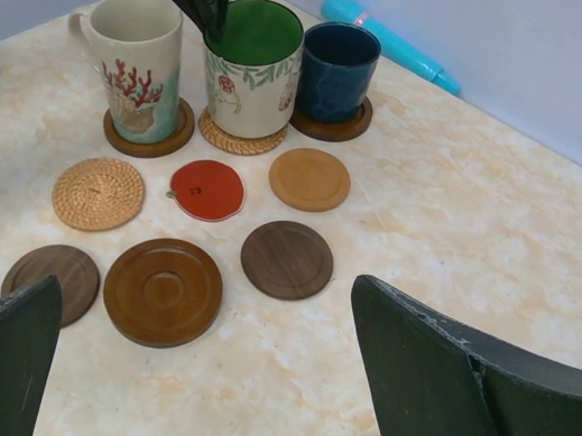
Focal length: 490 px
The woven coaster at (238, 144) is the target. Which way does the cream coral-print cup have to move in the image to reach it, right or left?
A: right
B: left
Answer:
A
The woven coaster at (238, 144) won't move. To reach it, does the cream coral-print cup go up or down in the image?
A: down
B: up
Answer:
A
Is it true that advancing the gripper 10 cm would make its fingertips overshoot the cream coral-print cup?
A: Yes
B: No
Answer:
B
